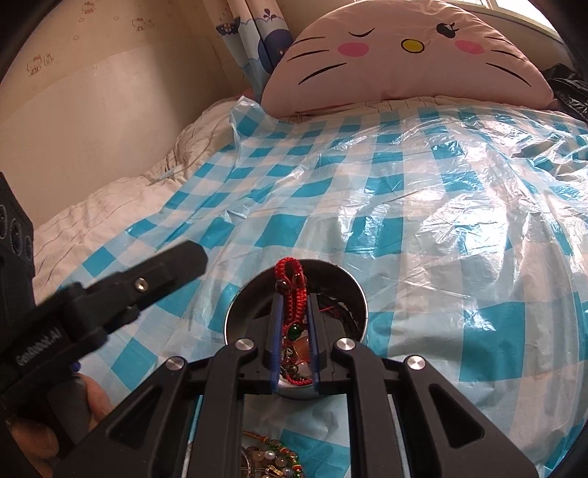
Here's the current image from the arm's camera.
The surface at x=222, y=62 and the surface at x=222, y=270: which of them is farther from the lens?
The surface at x=222, y=62

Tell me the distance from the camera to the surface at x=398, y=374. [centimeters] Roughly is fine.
About 7 cm

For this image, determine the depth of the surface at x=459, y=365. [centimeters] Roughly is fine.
About 10 cm

